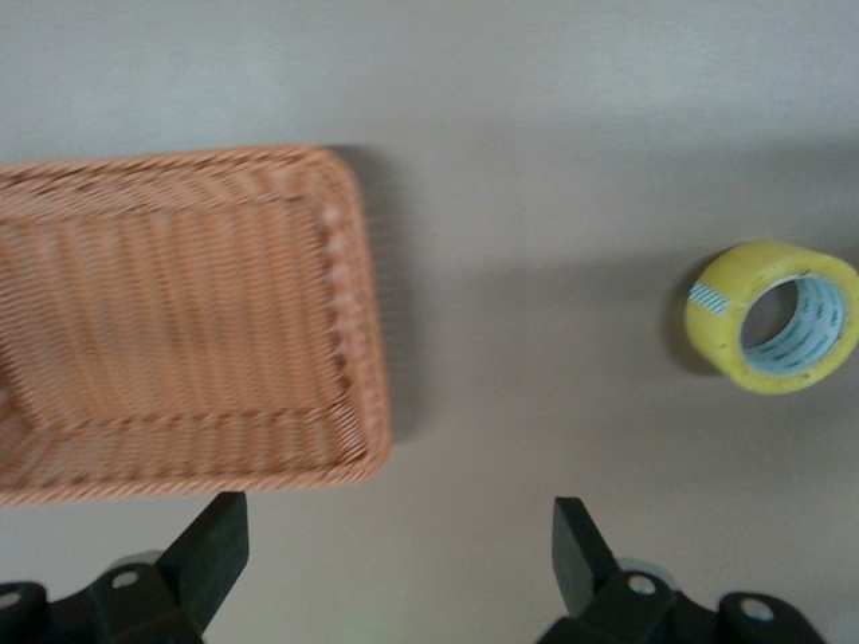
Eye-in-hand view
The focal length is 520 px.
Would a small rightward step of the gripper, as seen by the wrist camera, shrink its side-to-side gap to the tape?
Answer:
yes
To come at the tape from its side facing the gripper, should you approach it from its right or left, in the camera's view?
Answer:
left
